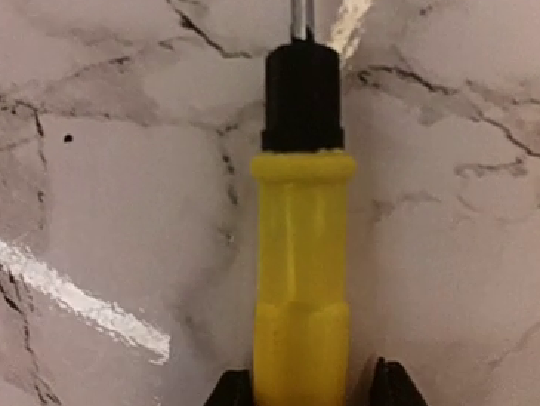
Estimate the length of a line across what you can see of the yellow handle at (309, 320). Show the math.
Real size ≈ 1.6 cm
Endpoints: (256, 320), (348, 320)
Apparent size = 348 - 256 = 92 px
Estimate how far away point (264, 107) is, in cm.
9.0
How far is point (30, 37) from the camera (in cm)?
10.0
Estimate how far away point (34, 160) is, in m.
0.098
